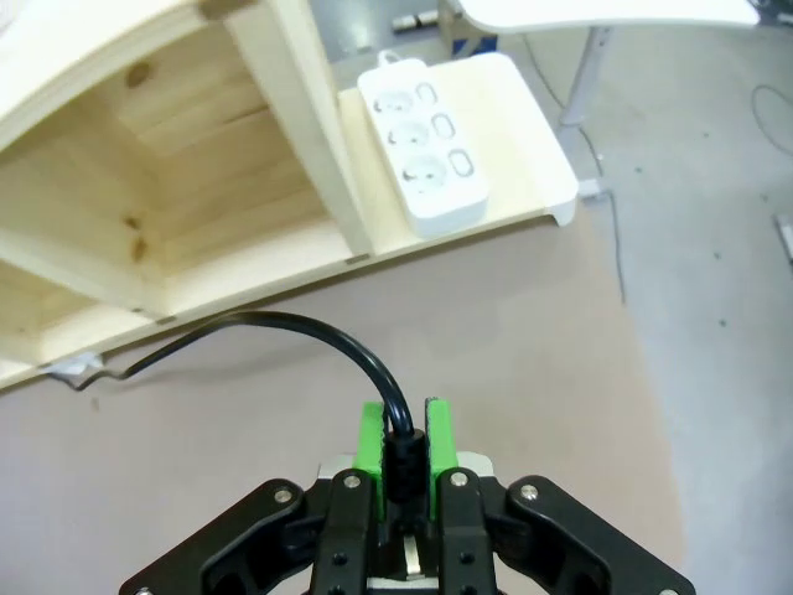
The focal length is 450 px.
1. How far off is the white power strip from whoever took this picture (mm)? No need to be exact.
~370 millimetres
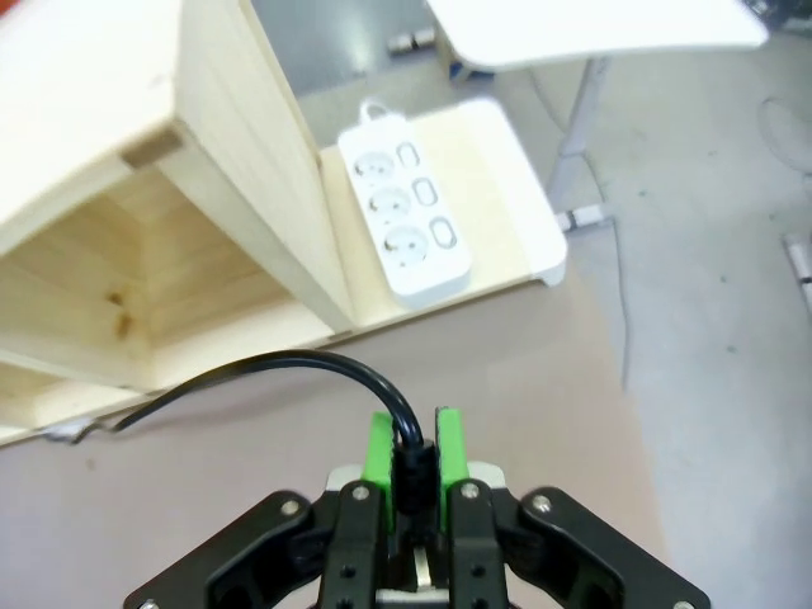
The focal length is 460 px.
2. How far off is the power strip from whoever took this picture (mm)? No need to be exact.
~379 millimetres
